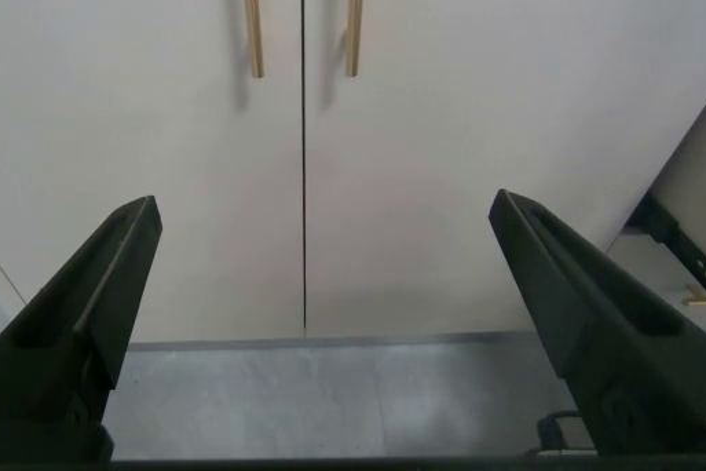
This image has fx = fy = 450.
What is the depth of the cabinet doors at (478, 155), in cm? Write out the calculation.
Actual size ≈ 34.7 cm
Edges: (307, 155), (670, 155)
Size in pixels = 670 - 307 = 363 px
Depth = focal length * actual size / size in pixels = 450 * 34.7 / 363 = 43.0 cm
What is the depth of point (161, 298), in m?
0.563
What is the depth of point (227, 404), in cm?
67.3
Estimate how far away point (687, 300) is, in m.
0.583
